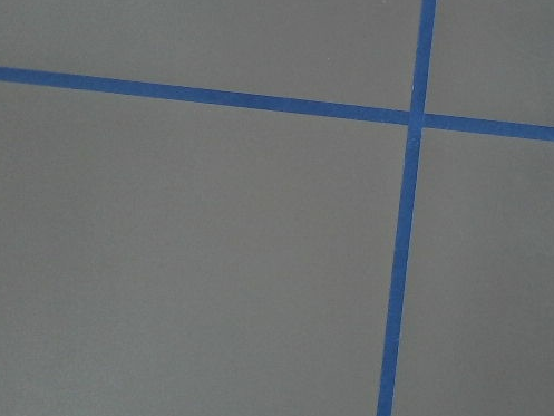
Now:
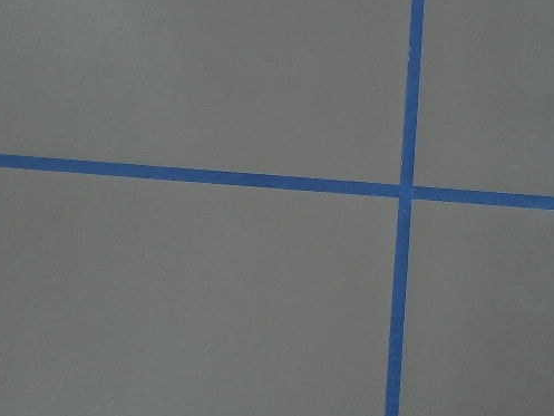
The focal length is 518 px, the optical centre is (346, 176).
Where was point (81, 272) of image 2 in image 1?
[64, 194]
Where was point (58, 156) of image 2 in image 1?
[38, 69]
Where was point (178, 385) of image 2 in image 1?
[167, 315]
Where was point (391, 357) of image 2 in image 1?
[393, 294]
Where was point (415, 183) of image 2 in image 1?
[426, 110]
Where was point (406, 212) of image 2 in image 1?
[415, 141]
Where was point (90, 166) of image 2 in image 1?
[73, 80]
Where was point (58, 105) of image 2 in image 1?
[38, 12]
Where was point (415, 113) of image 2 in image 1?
[430, 33]
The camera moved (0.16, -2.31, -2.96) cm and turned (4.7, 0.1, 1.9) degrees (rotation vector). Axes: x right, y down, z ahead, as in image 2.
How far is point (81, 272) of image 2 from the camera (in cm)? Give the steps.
In image 1: (64, 194)
Lens distortion: small
Corrected for the turn = (64, 194) rotated by (-4.7, -0.1, -1.9) degrees = (62, 246)
Shift in y = 246 - 272 = -26 px
Pixels from centre = 246 - 176 = 70 px
Depth = (focal length * move down - pixels from centre * move ahead) / shift = (518 * (-2.31) - 70 * (-2.96)) / (-26) = (-1196.58 - (-207.2)) / (-26) = -989.38 / (-26) = 38.1 cm
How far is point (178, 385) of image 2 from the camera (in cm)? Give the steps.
In image 1: (167, 315)
Lens distortion: small
Corrected for the turn = (167, 315) rotated by (-4.7, -0.1, -1.9) degrees = (167, 368)
Shift in y = 368 - 385 = -17 px
Pixels from centre = 368 - 176 = 192 px
Depth = (focal length * move down - pixels from centre * move ahead) / shift = (518 * (-2.31) - 192 * (-2.96)) / (-17) = (-1196.58 - (-568.32)) / (-17) = -628.26 / (-17) = 37.0 cm
